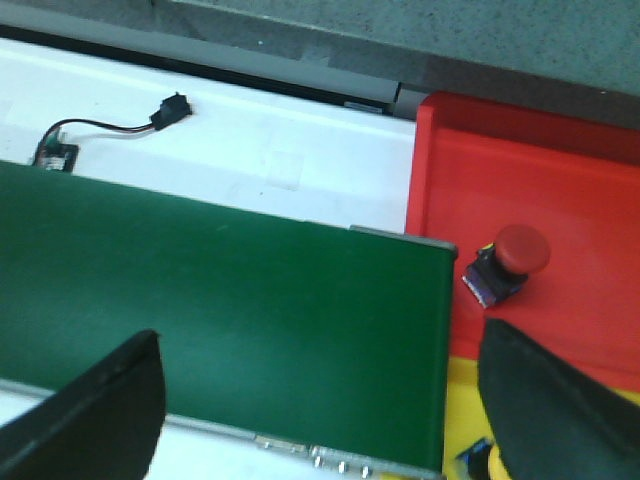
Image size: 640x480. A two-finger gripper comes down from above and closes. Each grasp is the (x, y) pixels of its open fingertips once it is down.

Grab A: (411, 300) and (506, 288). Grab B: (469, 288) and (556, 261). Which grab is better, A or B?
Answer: B

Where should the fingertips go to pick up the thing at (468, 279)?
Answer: [[476, 236], [539, 292]]

